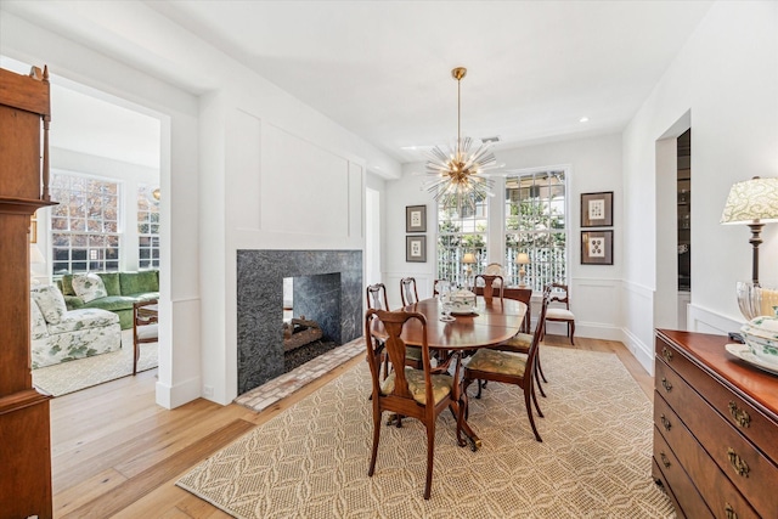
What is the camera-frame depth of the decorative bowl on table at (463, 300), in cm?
301.4
